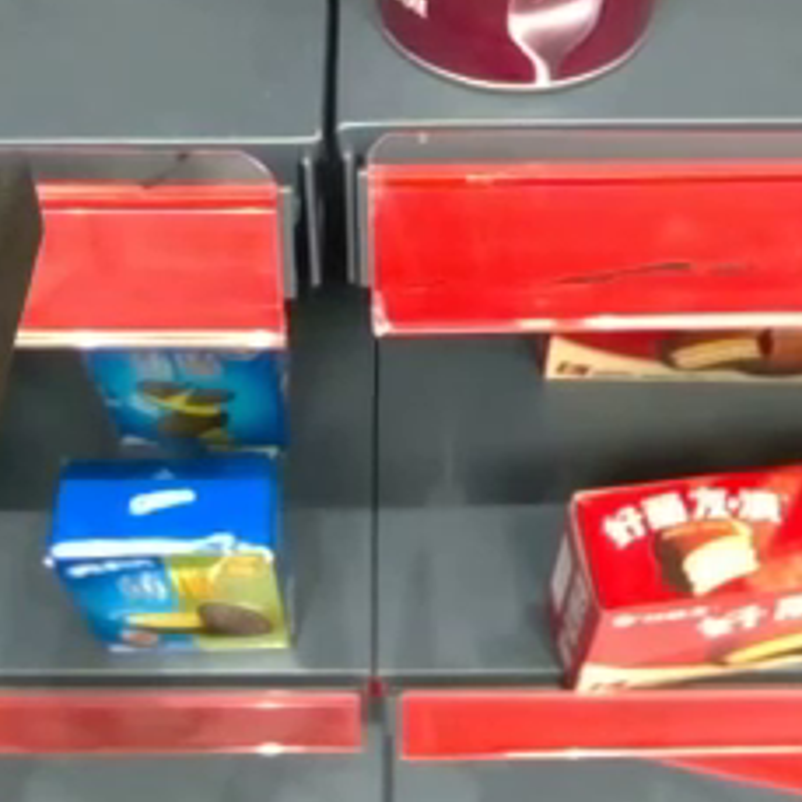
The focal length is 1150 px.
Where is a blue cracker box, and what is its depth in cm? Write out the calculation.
Position in the image: (166, 562)
Edges: (47, 563), (278, 548)
Size in the image = √((278 - 47)² + (563 - 548)²) = 231 px
Physical size ≈ 10.5 cm
Distance = focal length × physical size / size in the image = 1150 × 10.5 / 231 = 52.3 cm
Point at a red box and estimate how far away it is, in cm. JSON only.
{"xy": [733, 572], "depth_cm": 50.9}
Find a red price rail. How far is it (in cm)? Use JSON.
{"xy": [569, 229], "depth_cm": 25.4}
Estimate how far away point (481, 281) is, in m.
0.261
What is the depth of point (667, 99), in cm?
25.3
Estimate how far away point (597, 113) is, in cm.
25.1
